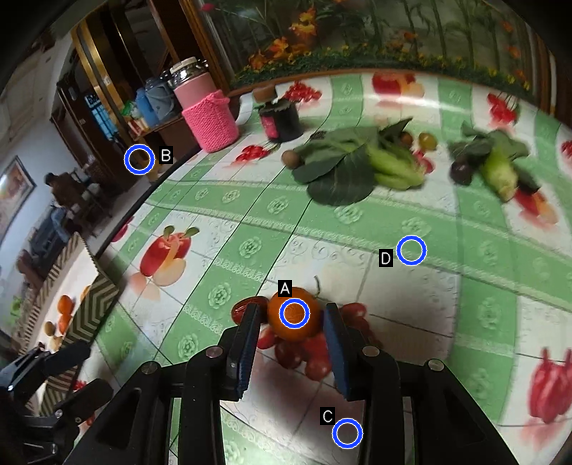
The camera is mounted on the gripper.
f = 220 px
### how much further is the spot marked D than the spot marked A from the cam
3.1 cm

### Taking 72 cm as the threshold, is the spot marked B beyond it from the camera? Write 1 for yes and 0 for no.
1

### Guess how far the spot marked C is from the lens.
8.8 cm

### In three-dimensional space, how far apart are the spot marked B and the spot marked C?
248.3 cm

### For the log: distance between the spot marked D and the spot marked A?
9.7 cm

